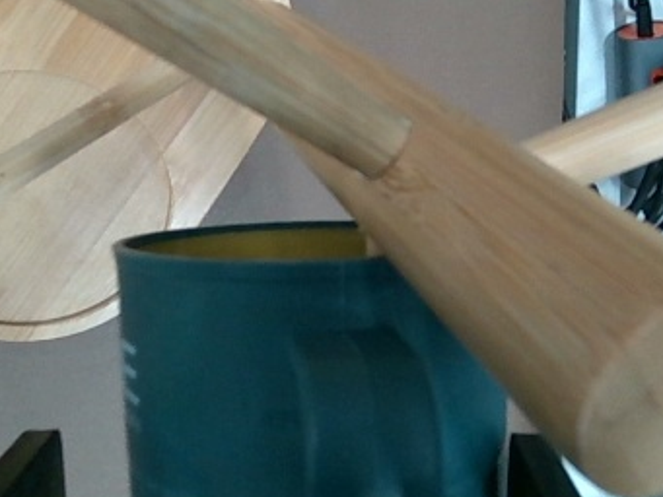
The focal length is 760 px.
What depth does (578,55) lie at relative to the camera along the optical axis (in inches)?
15.88

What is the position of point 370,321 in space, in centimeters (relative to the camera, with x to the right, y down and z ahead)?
(0.6, 1.1, 11.6)

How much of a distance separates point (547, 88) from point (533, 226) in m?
0.345

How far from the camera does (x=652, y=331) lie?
6.6cm

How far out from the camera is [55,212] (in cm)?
33.2

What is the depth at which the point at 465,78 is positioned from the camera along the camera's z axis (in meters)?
0.382

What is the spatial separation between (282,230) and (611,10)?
31.4 centimetres

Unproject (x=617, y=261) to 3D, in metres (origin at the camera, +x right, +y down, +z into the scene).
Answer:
(0.027, 0.001, 0.072)

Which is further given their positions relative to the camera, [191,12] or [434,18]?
[434,18]

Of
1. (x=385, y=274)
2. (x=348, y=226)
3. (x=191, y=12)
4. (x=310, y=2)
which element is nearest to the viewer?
(x=191, y=12)

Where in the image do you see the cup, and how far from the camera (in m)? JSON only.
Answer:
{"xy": [310, 439], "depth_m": 0.114}

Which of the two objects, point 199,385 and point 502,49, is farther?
point 502,49

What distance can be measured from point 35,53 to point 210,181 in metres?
0.094

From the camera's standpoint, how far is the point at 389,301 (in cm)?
11.5

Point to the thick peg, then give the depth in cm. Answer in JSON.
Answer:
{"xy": [483, 226], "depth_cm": 8.5}

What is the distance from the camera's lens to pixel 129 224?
34.6 centimetres

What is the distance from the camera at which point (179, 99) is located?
0.327m

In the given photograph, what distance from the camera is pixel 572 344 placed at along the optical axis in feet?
0.228

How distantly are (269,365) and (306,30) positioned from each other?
0.085m
